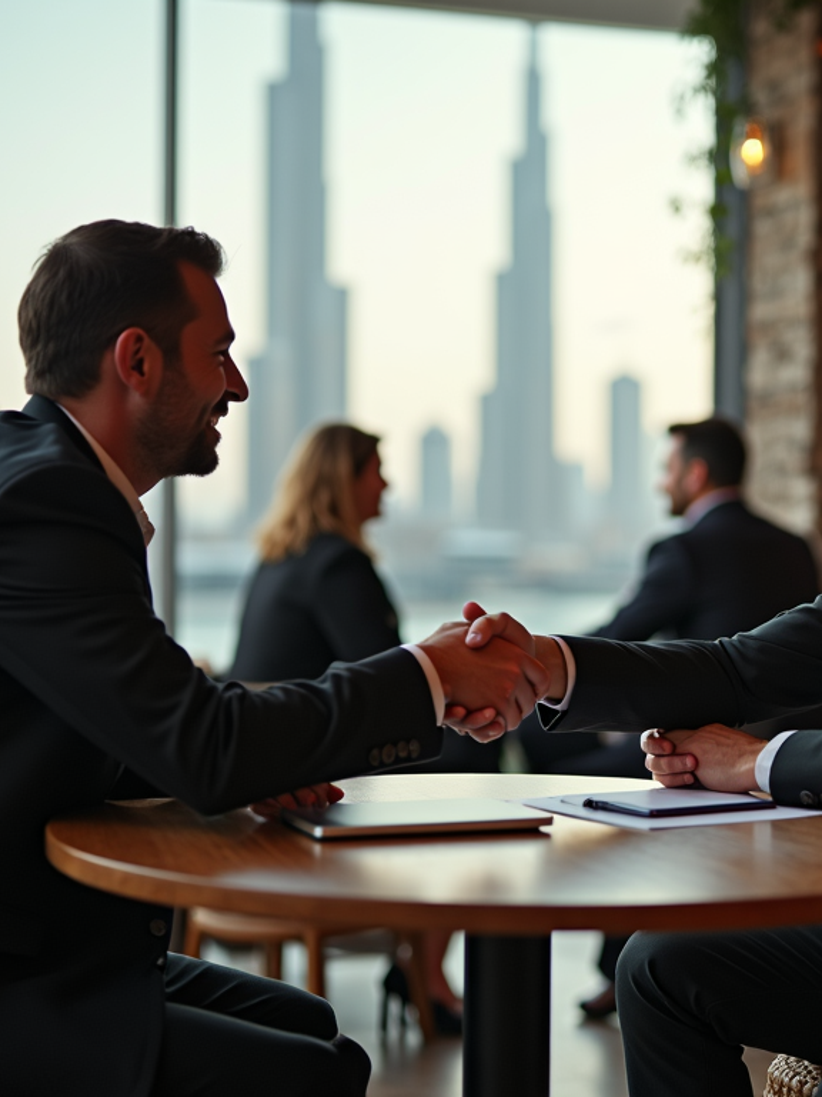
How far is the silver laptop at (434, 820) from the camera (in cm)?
152.1
